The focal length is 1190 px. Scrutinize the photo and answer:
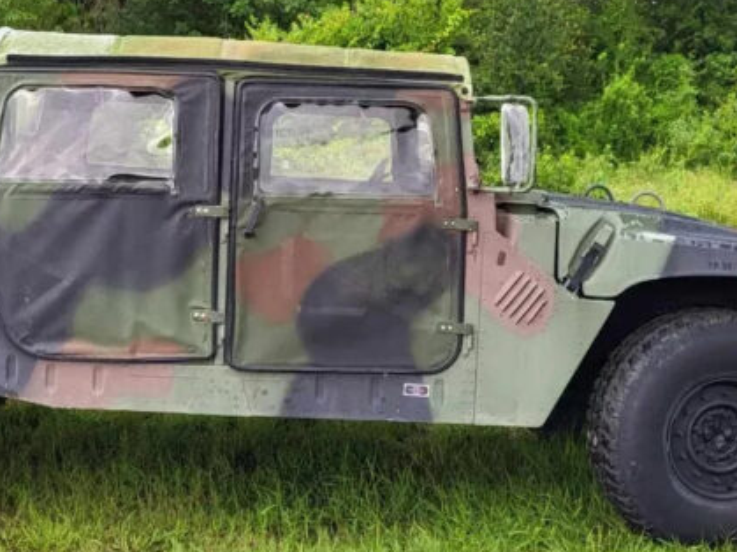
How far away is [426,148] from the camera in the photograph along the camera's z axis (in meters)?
4.33

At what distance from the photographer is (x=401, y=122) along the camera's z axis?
4.34 metres

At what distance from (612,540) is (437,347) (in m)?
0.94

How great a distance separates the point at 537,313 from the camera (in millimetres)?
4368

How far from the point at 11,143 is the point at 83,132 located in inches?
10.7

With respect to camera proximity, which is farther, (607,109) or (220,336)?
(607,109)

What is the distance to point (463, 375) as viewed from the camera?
14.3 ft

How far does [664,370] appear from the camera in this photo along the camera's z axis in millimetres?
4329

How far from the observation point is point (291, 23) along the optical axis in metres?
26.2

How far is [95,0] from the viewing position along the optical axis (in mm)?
34460

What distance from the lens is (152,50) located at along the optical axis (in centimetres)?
430

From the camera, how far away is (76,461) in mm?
5119

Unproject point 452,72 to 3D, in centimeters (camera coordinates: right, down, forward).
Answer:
(31, -75, 437)

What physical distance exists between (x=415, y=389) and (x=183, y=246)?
38.6 inches

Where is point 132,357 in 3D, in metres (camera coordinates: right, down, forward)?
(-0.85, 0.29, 4.31)

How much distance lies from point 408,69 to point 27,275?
5.19 feet

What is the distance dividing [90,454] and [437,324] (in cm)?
185

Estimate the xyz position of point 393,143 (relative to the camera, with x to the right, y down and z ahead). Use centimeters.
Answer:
(9, -49, 434)

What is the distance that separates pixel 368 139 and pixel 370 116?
0.28 ft

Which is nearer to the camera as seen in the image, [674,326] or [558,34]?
[674,326]
